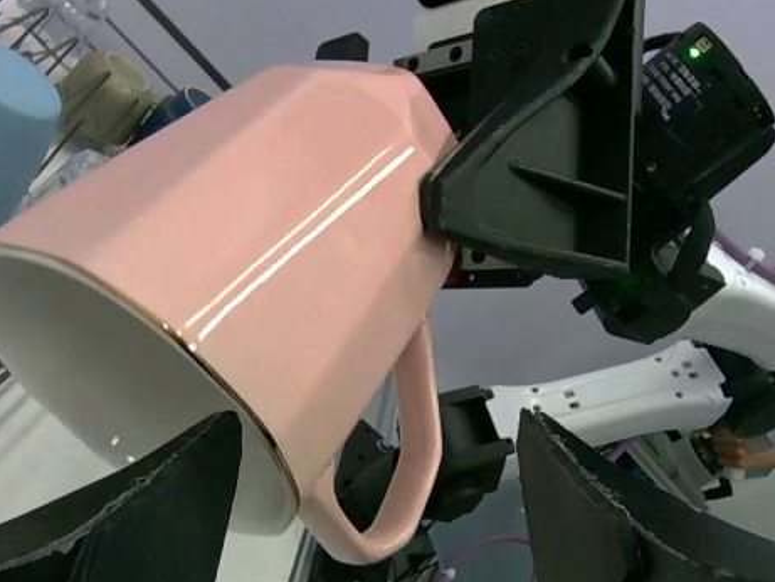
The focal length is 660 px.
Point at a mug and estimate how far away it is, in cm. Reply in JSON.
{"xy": [247, 264], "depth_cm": 11.4}
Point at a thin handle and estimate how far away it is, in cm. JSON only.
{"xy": [400, 513], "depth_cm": 17.5}
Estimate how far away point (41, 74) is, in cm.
36.2
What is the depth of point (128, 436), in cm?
16.6
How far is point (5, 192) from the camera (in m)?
0.361
